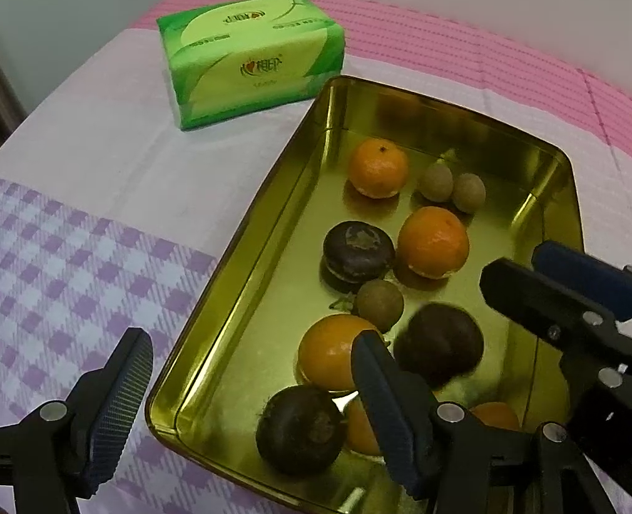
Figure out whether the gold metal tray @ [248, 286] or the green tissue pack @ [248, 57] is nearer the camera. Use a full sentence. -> Of the green tissue pack @ [248, 57] and the gold metal tray @ [248, 286], the one in front from the camera's view is the gold metal tray.
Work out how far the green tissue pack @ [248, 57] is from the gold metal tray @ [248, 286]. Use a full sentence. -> The 3D distance between the green tissue pack @ [248, 57] and the gold metal tray @ [248, 286] comes to 15.9 cm.
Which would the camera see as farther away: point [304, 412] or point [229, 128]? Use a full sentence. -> As for point [304, 412] and point [229, 128], the farther away is point [229, 128].
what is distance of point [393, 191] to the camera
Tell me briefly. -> Point [393, 191] is at a depth of 23.5 cm.
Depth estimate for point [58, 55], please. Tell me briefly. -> The camera's distance to point [58, 55] comes out to 61.0 cm.
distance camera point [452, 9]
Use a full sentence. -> Relative to the camera, point [452, 9] sits at a depth of 38.5 cm.
